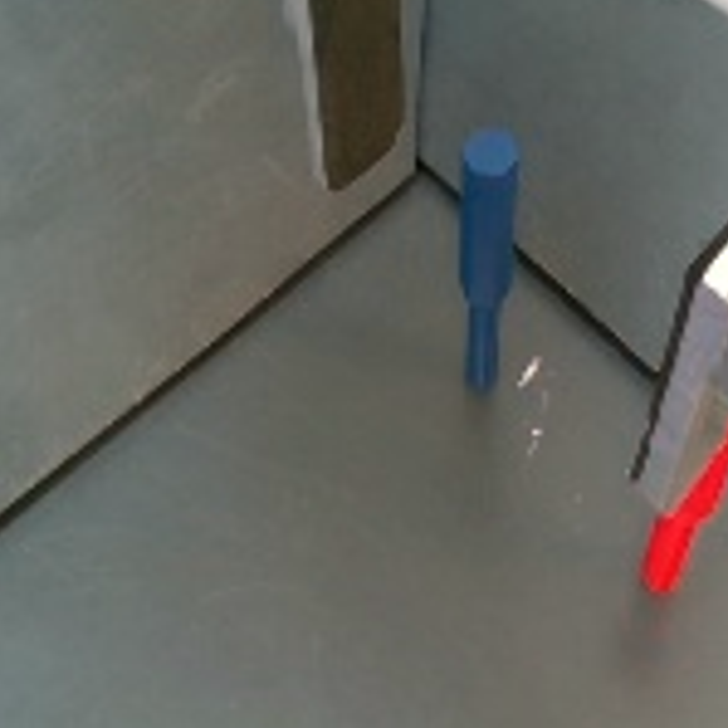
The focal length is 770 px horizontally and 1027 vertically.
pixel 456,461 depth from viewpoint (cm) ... 35.1
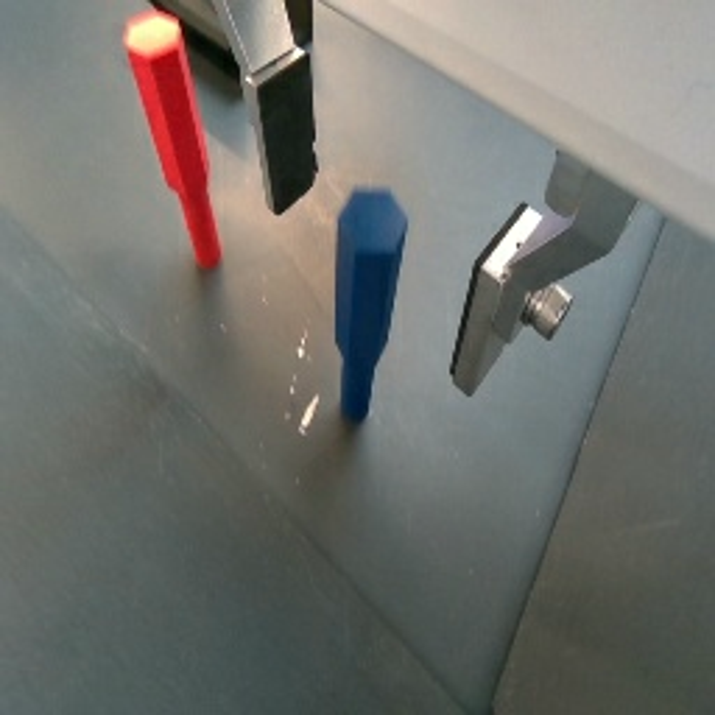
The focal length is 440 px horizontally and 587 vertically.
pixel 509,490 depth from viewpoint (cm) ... 21.0
